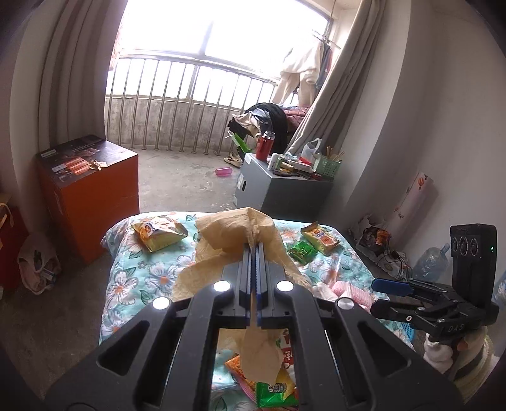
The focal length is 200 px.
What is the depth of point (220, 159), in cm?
215.0
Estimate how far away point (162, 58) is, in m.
1.339
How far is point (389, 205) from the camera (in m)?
1.504
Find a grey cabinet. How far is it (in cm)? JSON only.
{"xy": [278, 190], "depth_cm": 109.9}
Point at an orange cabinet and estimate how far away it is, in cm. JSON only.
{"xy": [92, 193], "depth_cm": 57.0}
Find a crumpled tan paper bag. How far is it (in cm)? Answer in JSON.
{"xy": [234, 240], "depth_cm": 12.8}
